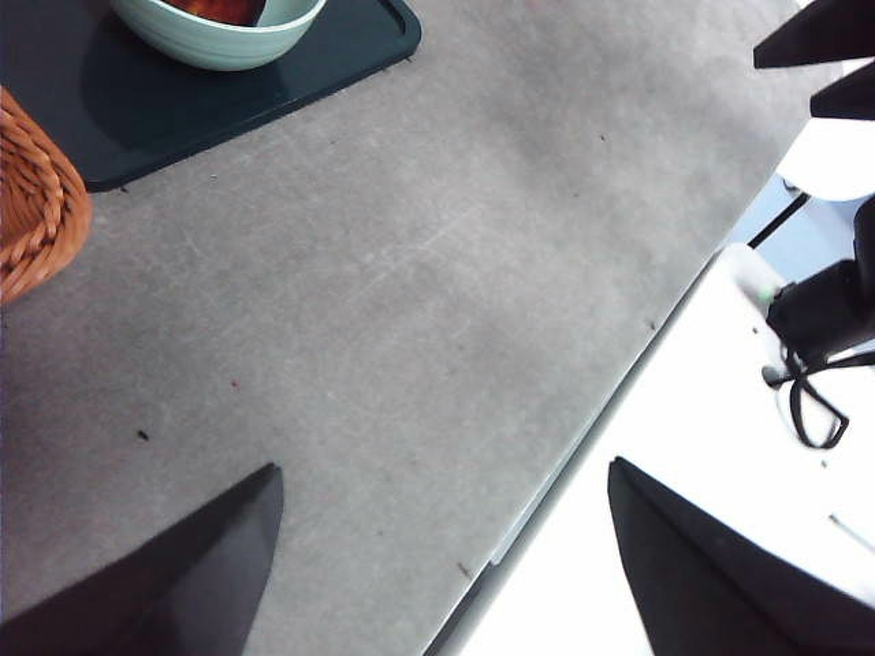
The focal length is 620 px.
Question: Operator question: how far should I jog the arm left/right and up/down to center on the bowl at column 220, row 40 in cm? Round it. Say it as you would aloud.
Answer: eleven centimetres to the left, then ten centimetres up

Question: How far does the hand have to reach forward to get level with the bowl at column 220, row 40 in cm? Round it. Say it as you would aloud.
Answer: twenty-three centimetres

